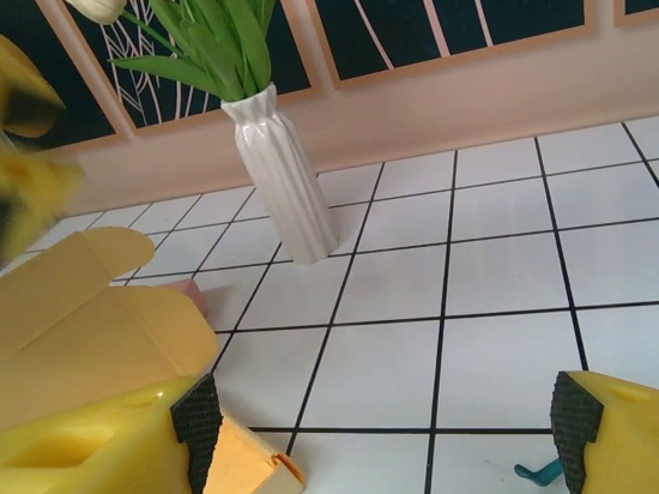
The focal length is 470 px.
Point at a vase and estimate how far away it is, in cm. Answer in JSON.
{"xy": [271, 150], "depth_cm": 43.1}
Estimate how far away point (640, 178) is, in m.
0.46
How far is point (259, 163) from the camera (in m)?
0.44
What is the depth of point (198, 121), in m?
0.72
